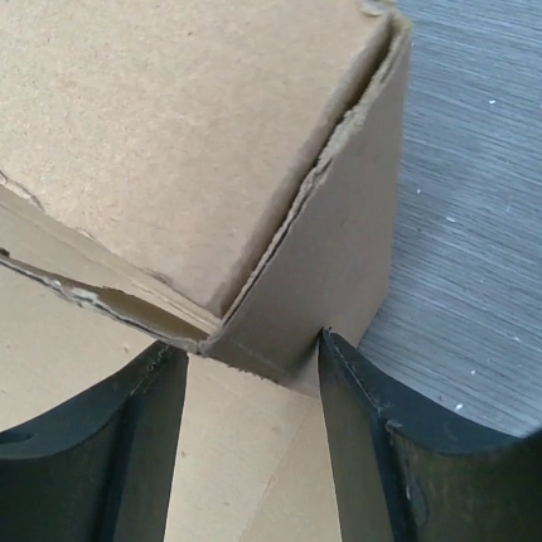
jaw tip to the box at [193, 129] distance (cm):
7.8
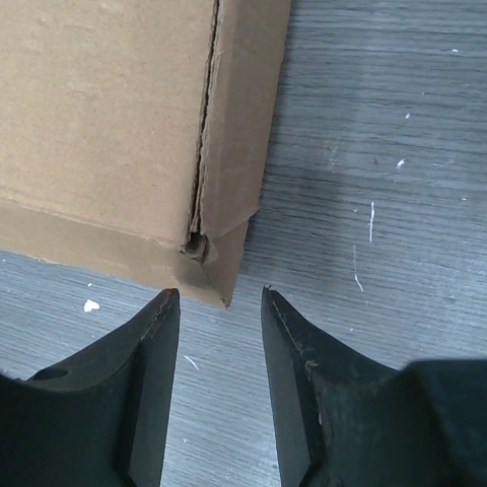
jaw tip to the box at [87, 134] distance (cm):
7.1
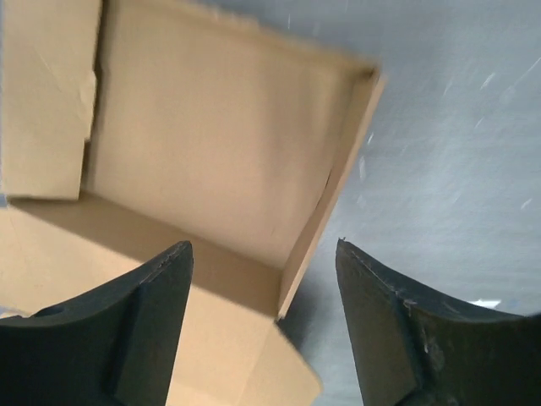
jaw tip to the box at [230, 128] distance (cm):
16.0
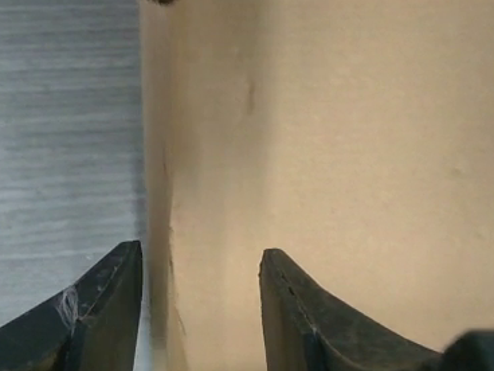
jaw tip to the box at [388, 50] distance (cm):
9.2
